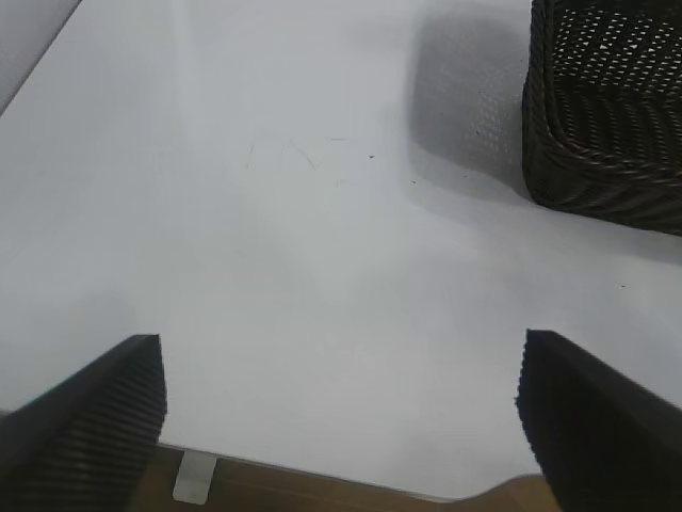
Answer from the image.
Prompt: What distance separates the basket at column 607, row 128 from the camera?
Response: roughly 49.4 cm

